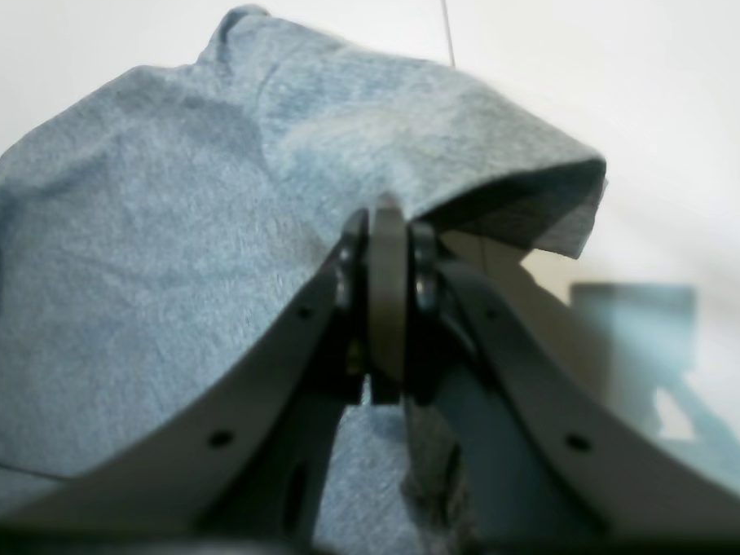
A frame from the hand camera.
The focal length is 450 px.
Distance of pixel [667, 141] from the lens? Answer in a sentence. -> I'd say 15.9cm.
Estimate the extra distance from the camera to pixel [138, 172] compared with pixel [552, 329]. Tell me briefly. -> Around 7.6cm deeper.
how far pixel [100, 358] from pixel [455, 398]
Tell me briefly. -> 28.4cm
Please report the distance between the lens and pixel [100, 358]. Tell me briefly. -> About 29.7cm.
Seen from the camera, which is farther off, pixel [455, 398] or pixel [138, 325]? Answer in a sentence. -> Pixel [138, 325] is farther.
What is the Euclidean distance between pixel [667, 141] and pixel [138, 172]? Tell me briefly. -> Roughly 26.1cm.
Give the 3D distance separating pixel [552, 329] and pixel [138, 325]. Tell me briefly. -> About 23.5cm.
